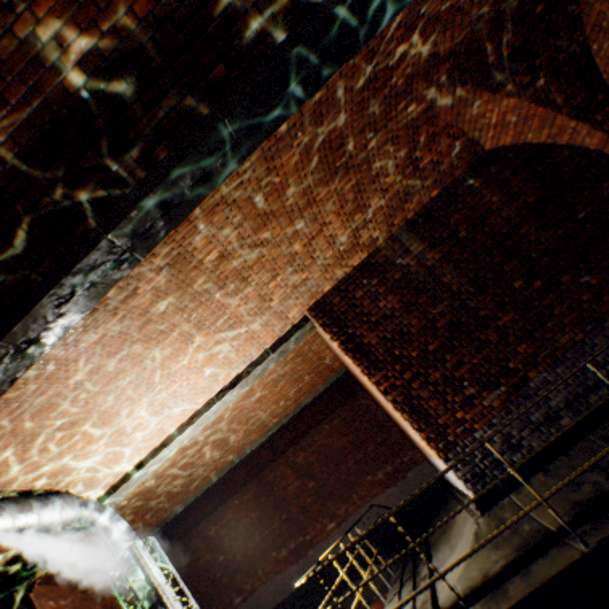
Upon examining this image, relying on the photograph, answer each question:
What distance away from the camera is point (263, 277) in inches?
293

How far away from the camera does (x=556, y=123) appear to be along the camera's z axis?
8.20 m

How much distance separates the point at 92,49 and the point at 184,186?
1181mm

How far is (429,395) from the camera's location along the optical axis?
7909mm

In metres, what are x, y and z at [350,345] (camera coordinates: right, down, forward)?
(0.69, 0.71, 8.35)

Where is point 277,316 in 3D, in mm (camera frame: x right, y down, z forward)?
(-459, 240, 8317)

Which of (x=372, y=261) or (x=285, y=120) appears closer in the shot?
(x=285, y=120)

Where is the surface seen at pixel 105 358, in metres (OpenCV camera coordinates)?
(-2.47, 0.68, 6.07)

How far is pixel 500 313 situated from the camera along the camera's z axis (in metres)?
8.07

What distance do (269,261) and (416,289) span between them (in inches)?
98.9

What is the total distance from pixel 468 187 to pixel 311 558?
13263 mm

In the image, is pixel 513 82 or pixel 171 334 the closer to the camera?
pixel 171 334

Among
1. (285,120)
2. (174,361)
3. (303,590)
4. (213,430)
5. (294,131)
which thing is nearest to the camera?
(285,120)

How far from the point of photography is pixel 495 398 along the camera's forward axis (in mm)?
7728

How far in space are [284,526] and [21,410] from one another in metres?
13.7

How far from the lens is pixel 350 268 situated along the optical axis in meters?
8.67

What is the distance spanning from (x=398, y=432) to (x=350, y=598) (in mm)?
5529

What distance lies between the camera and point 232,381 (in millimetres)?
8661

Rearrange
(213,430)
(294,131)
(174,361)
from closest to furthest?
(294,131)
(174,361)
(213,430)

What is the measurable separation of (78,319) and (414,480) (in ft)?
48.4

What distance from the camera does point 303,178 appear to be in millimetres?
6306

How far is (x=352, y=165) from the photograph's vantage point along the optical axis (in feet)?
22.7
